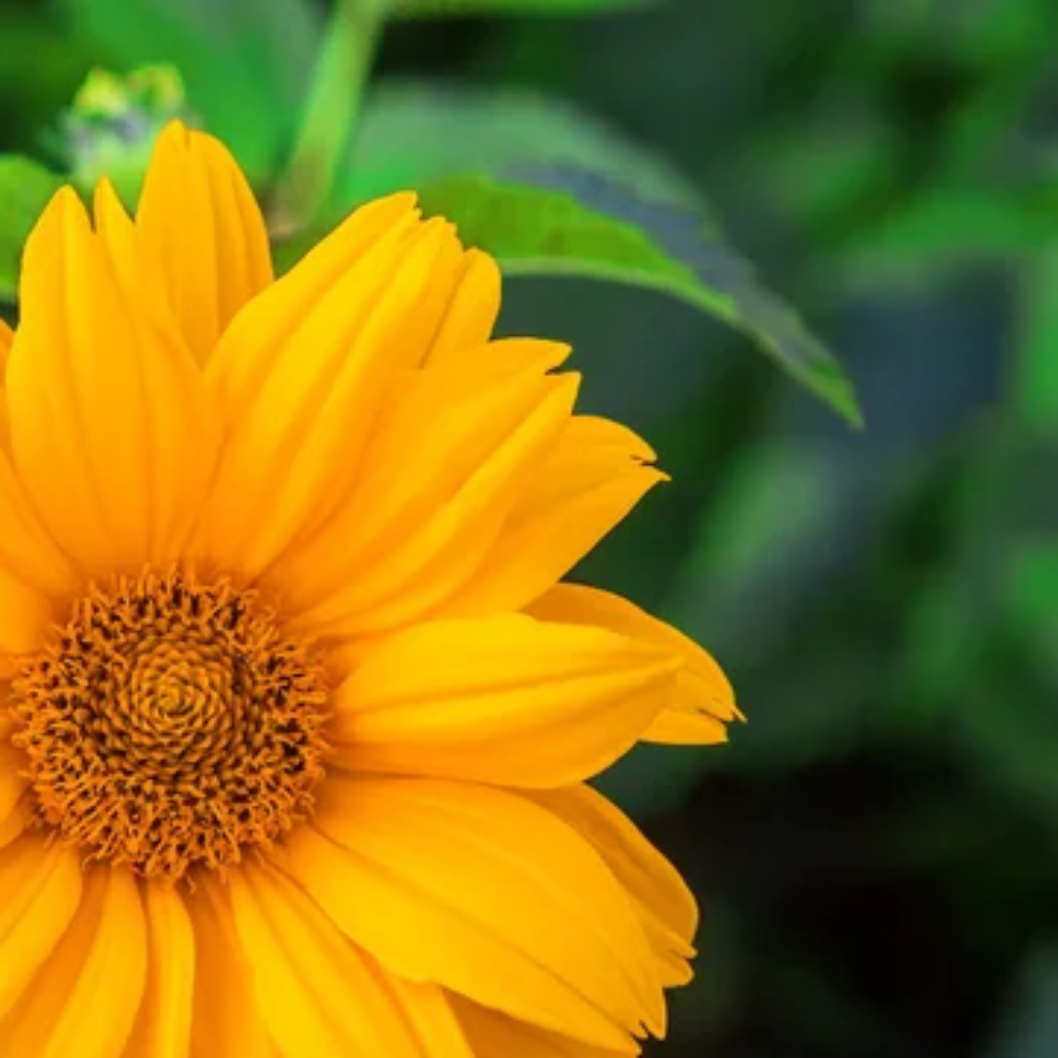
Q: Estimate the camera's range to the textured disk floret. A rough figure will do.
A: Roughly 0.20 m from the viewpoint.
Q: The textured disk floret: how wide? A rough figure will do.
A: Around 0.02 m across.
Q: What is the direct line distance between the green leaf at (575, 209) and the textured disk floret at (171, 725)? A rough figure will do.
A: ~0.05 m
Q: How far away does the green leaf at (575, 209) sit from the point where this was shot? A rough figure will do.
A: Estimated at 0.20 m.
